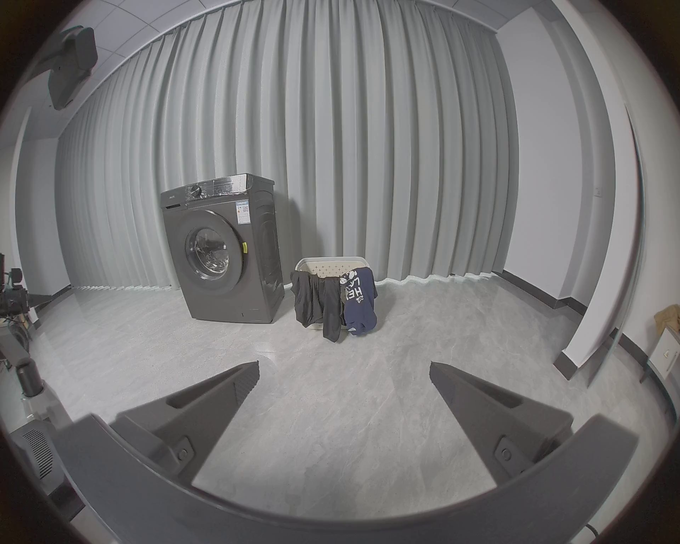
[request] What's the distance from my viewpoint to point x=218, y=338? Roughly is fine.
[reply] I'd estimate 90 cm.
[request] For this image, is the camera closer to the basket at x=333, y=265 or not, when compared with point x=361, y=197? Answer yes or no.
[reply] Yes.
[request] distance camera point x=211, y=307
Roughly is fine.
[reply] About 98 cm from the camera.
